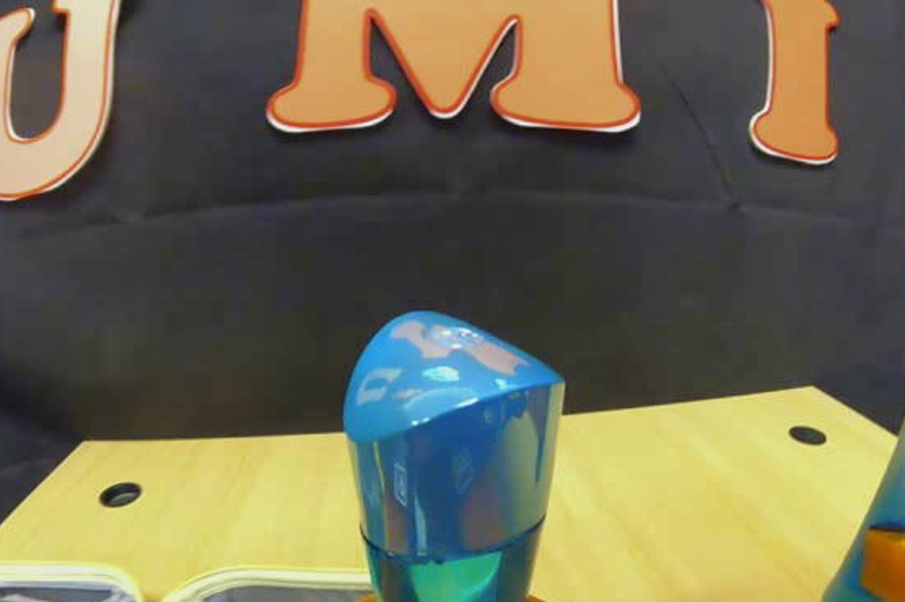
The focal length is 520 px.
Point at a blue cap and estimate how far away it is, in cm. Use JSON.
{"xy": [454, 394], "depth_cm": 7.9}
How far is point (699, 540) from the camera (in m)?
0.448
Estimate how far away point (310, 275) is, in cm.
55.3
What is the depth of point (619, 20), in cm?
42.1
